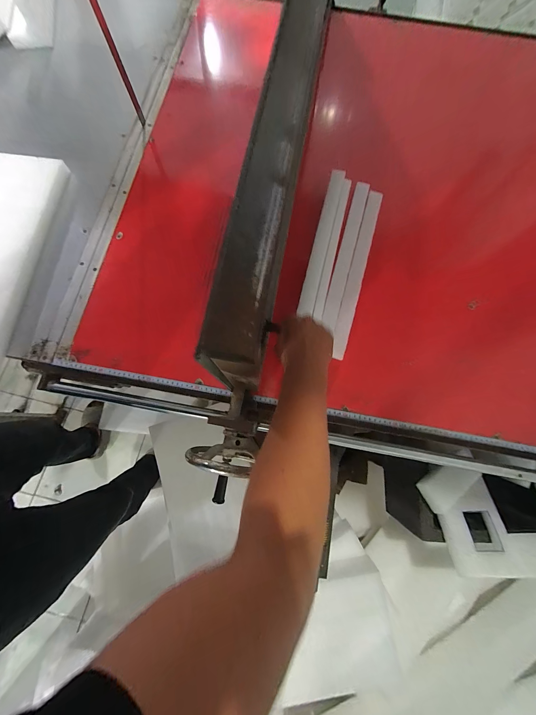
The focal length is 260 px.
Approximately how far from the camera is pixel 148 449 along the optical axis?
48.83 inches

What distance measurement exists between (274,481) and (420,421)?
39.5 centimetres

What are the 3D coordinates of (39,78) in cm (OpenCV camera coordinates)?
(-64.1, -78.6, 73.1)

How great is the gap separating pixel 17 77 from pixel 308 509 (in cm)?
128.2

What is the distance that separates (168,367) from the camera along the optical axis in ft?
1.754

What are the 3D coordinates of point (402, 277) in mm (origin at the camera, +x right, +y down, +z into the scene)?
(308, -184, 589)

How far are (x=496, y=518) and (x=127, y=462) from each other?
4.656 feet

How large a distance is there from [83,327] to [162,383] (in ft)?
0.697

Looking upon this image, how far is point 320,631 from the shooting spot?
61.9 centimetres

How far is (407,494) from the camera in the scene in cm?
73.2

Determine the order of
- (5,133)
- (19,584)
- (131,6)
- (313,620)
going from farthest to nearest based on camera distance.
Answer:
(131,6) > (5,133) > (313,620) > (19,584)

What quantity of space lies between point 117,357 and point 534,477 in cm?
86.8

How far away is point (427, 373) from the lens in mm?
533

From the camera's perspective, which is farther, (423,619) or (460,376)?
(423,619)

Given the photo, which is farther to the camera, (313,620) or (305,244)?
(313,620)

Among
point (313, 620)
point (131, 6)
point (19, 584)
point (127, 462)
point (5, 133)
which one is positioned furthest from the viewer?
point (127, 462)

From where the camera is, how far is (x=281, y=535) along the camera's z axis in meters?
0.212

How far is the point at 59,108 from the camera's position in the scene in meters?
0.722

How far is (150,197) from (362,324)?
58.8 centimetres

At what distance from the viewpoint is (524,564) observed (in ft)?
1.892

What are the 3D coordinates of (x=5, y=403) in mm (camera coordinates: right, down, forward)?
(-1282, 221, 1285)

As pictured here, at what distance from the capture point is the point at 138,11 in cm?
85.8
